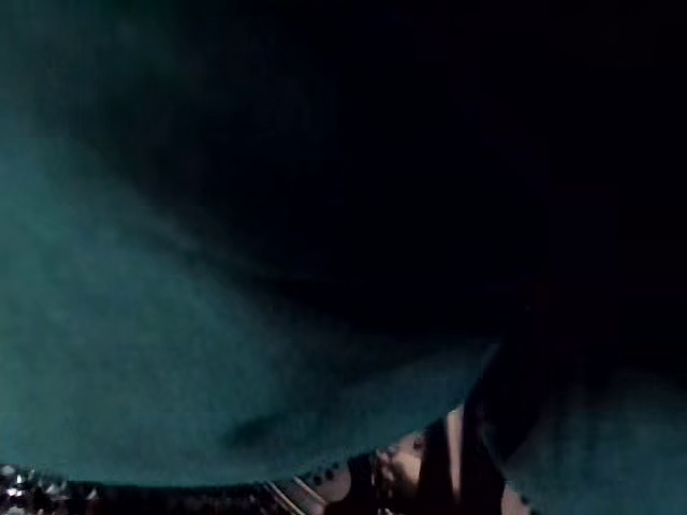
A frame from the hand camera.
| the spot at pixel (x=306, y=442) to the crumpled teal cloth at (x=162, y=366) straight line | 0.03 meters. |
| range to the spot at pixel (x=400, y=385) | 0.07 meters. |
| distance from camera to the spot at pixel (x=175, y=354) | 0.05 meters. |
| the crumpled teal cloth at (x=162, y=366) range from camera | 0.05 meters. |
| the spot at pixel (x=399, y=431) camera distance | 0.07 meters. |
